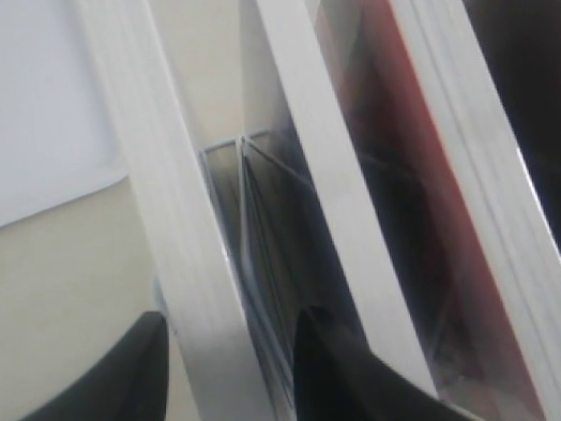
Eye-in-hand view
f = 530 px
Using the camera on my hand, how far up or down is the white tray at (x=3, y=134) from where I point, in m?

0.006m up

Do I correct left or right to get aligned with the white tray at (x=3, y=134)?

Left

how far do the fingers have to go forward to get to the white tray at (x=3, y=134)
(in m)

0.264m

